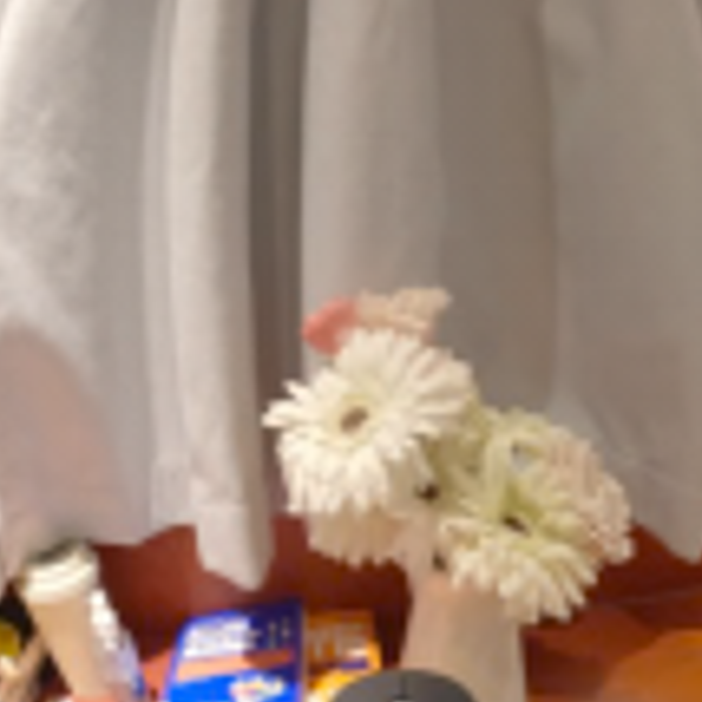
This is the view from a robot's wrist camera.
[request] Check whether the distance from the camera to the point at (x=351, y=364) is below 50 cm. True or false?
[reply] True
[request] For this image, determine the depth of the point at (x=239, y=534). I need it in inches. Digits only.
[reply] 16
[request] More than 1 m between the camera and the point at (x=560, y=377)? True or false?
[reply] False
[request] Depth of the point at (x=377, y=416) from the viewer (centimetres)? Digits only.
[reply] 33
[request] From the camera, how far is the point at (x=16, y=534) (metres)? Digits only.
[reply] 0.44
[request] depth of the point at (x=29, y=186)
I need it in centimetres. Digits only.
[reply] 41
